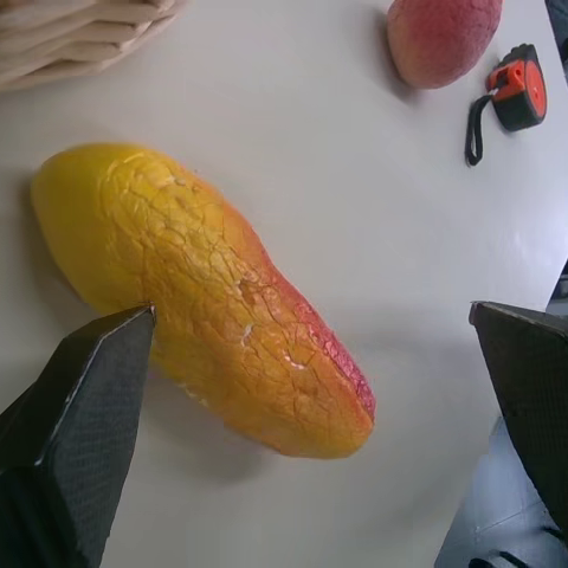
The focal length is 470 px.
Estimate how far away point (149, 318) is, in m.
0.095
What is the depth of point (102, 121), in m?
0.135
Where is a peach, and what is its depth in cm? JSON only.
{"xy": [441, 37], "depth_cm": 25.4}
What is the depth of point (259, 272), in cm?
11.6
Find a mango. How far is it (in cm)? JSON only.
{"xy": [208, 297], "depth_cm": 10.8}
